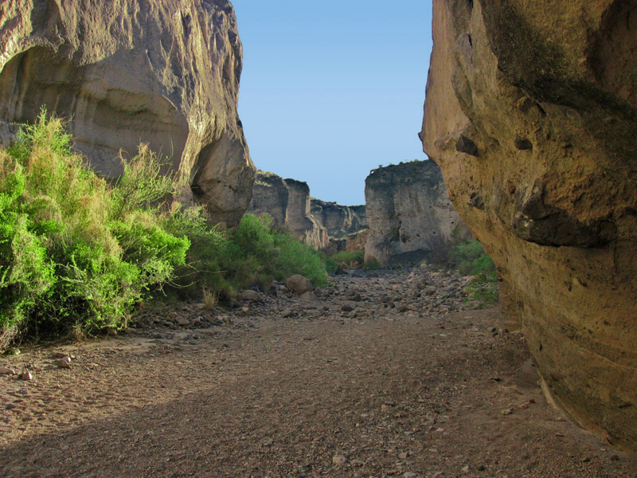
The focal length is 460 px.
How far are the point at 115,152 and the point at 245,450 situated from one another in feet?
28.1

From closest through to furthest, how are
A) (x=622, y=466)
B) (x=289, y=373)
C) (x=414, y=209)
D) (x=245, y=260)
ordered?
(x=622, y=466) → (x=289, y=373) → (x=245, y=260) → (x=414, y=209)

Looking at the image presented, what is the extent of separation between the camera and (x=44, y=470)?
282cm

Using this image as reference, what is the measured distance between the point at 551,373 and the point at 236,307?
291 inches

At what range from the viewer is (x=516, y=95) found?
2.74 m

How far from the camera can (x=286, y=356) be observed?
20.2 ft

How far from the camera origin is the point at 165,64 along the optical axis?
11.0 m

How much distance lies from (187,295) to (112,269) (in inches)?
135

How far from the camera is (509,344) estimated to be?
19.9 feet

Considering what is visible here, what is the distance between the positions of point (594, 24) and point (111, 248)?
6.14m

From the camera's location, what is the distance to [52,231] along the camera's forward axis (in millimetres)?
5949

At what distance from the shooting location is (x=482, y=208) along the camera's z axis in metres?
4.66

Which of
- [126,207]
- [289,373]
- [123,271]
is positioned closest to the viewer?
[289,373]

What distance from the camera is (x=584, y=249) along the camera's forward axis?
2711mm

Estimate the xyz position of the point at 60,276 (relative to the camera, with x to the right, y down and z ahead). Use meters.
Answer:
(-3.32, 0.49, 5.96)

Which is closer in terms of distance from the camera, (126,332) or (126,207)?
(126,332)

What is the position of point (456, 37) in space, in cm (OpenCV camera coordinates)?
(121, -177, 407)

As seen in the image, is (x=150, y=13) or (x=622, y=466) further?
(x=150, y=13)

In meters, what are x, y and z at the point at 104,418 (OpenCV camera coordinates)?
(-1.73, 1.46, 3.75)

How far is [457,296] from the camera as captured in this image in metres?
11.8

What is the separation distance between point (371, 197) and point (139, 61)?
2334cm

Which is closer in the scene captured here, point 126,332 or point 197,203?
point 126,332

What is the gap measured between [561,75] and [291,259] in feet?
43.7
